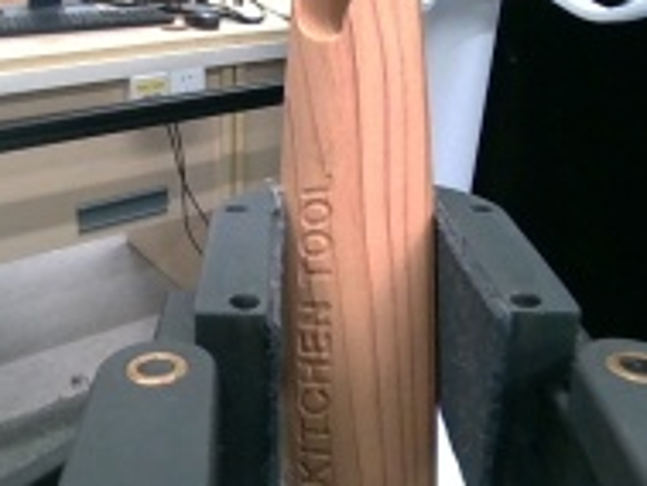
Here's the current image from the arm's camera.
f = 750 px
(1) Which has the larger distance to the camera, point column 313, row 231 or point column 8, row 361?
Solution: point column 8, row 361
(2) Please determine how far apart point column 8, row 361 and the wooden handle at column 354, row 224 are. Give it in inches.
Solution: 78.1 inches
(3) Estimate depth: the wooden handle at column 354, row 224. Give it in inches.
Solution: 3.7 inches
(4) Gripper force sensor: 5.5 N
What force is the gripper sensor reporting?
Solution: The gripper sensor reports a force of 5.5 N.
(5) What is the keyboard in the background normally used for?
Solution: Typing on a computer
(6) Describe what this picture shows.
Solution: A dark gripper holds a piece of brown wood with engraved lettering upright between its padded jaws, with a desk and a keyboard in the background.
